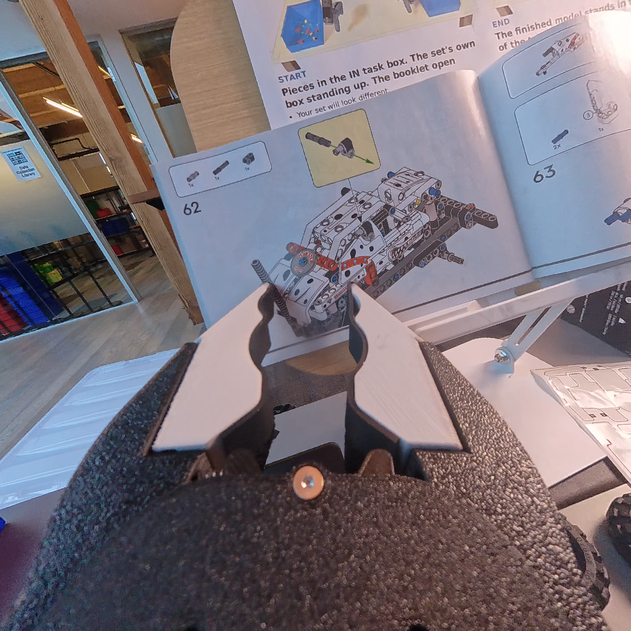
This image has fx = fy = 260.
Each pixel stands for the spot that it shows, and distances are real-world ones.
pixel <606, 208> distance from pixel <455, 389> = 6 inches
Euclidean distance pixel <7, 238> to the open instruction booklet at <341, 211> = 173 inches
camera range gap pixel <66, 23> over the open instruction booklet at <341, 211> = 51 inches
nearer of pixel <41, 51> and pixel <455, 389> = pixel <455, 389>
pixel <7, 238> range from camera = 113 inches
